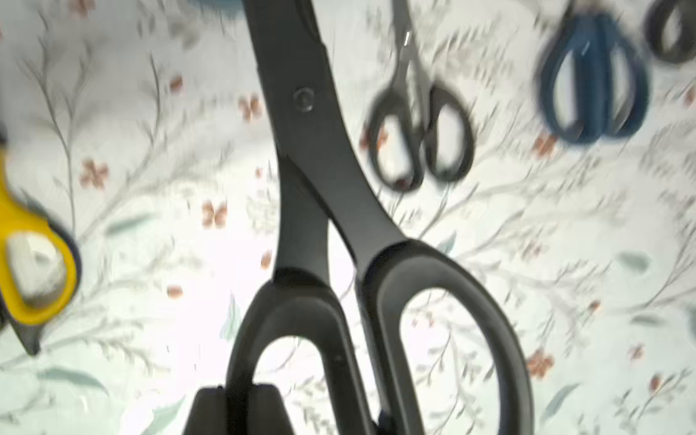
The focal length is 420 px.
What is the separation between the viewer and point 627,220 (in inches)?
11.86

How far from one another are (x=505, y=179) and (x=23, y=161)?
0.255 meters

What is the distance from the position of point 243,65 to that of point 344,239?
139mm

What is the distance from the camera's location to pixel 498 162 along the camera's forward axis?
25.9 cm

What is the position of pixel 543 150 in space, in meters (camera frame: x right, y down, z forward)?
(0.107, -0.038, 0.268)

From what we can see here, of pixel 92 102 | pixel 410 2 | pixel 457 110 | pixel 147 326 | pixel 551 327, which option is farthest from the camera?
pixel 551 327

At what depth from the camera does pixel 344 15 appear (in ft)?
0.693

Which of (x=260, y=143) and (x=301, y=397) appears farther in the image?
(x=301, y=397)

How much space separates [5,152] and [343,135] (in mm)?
174

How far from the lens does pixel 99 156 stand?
18.0 centimetres

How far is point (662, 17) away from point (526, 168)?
0.374ft

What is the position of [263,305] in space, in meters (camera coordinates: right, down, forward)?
(-0.019, 0.018, 0.091)

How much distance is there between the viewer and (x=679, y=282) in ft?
1.069

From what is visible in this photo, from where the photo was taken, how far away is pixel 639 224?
305 mm

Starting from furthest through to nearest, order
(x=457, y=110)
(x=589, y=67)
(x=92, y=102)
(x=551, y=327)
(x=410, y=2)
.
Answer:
(x=551, y=327)
(x=589, y=67)
(x=457, y=110)
(x=410, y=2)
(x=92, y=102)

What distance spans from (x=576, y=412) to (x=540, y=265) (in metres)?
0.098

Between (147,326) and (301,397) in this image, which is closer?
(147,326)

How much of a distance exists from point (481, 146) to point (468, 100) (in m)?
0.025

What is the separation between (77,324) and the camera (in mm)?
188

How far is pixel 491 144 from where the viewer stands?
0.255m

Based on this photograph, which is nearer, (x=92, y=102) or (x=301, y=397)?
(x=92, y=102)

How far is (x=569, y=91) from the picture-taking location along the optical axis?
267 mm

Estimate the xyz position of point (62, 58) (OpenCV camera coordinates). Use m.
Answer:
(-0.134, -0.070, 0.168)
